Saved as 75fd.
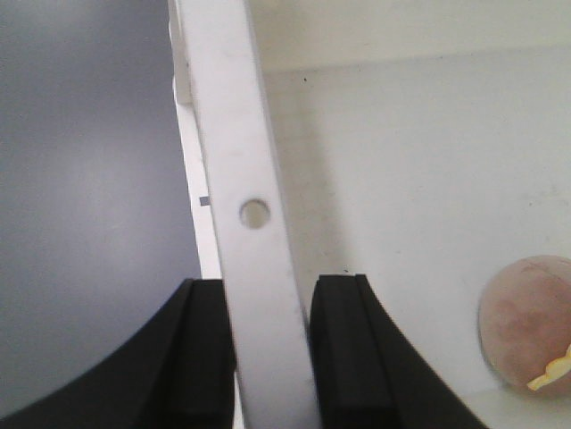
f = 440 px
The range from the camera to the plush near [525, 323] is 10.0 in.
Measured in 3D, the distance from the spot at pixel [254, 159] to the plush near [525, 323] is 9.3 in.
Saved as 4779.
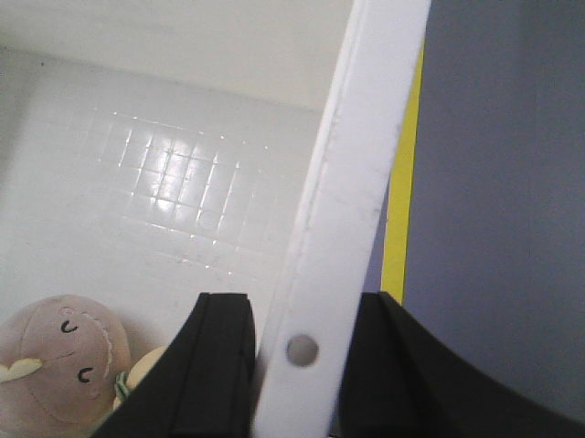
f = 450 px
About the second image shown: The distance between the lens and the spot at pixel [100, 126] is 14.2 in.
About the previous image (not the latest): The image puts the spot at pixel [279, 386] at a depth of 3.3 in.
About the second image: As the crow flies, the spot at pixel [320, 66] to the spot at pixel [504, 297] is 40.1 in.
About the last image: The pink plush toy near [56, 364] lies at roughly 10.7 in from the camera.
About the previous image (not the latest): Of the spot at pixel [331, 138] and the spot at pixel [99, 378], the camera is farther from the spot at pixel [331, 138].
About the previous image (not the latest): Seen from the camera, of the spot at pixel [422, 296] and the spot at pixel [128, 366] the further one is the spot at pixel [422, 296].
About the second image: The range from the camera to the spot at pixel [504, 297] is 43.4 in.
